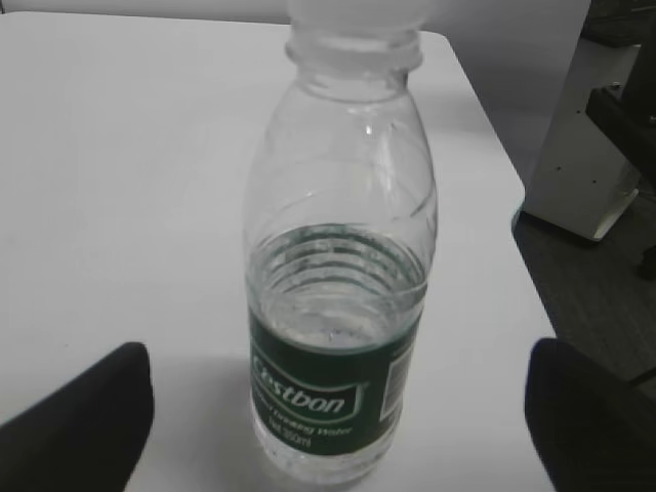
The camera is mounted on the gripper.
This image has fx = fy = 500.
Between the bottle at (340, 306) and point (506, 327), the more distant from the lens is point (506, 327).
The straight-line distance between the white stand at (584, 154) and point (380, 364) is 1.180 m.
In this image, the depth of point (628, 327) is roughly 1.108 m.
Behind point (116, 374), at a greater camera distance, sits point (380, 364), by 0.049 m.
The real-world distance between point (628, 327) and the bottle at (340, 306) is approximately 1.183 m.
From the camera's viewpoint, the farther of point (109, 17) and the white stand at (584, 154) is the white stand at (584, 154).
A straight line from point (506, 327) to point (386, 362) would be 0.133 m long.
